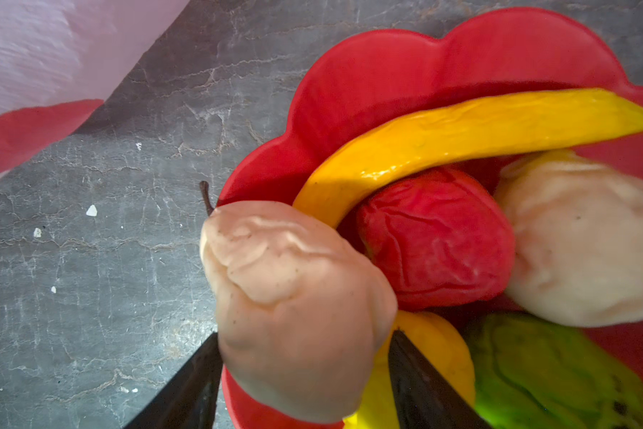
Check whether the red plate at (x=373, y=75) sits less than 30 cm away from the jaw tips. yes
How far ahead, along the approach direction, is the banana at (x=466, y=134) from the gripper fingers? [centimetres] 5.1
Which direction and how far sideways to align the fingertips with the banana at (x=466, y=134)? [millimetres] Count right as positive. +76
